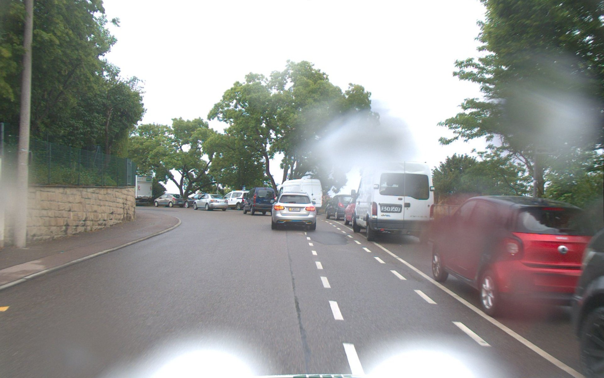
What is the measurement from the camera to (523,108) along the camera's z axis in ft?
28.6

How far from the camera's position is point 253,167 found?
55.6 metres

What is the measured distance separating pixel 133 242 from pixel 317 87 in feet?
102

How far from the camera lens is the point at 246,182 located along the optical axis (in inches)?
2237

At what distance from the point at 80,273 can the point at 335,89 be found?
3950 centimetres

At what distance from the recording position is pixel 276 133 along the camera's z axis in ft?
159

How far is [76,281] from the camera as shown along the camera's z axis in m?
9.03

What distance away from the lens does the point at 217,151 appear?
49.9 metres

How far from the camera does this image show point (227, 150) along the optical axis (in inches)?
2323

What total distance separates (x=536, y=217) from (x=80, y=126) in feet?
61.4

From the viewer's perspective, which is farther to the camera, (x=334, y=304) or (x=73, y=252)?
(x=73, y=252)

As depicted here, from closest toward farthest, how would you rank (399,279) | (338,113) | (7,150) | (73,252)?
(399,279) → (73,252) → (7,150) → (338,113)

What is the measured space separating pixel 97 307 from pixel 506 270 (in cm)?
541

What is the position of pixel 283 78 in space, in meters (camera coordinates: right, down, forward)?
(-2.34, -10.15, 50.29)

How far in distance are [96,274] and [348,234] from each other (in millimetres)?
10438

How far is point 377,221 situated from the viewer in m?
15.5

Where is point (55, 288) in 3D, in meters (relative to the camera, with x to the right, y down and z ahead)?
(-4.15, 1.61, 8.37)

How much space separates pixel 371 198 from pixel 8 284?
33.1ft

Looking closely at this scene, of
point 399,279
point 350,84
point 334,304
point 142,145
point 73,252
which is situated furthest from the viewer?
point 142,145

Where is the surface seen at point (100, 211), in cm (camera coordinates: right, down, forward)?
(-814, 95, 2004)

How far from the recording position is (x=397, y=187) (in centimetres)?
1871

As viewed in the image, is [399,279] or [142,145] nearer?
[399,279]

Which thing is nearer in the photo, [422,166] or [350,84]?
[422,166]
